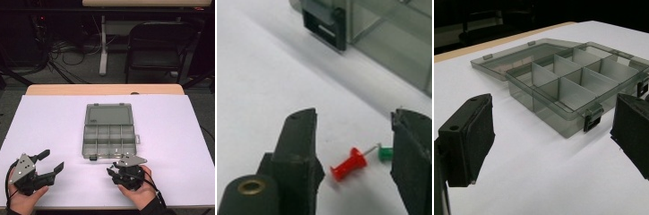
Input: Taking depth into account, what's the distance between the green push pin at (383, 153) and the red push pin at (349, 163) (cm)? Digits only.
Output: 1.4
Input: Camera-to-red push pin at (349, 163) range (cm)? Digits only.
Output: 12.4
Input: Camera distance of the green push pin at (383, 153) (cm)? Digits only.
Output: 12.6
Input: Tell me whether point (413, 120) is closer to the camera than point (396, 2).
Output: yes
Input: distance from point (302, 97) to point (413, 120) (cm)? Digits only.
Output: 7.5
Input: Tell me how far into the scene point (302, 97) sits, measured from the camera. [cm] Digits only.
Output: 15.0
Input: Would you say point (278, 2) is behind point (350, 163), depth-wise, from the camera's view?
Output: yes
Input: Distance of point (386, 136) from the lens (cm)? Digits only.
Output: 13.6
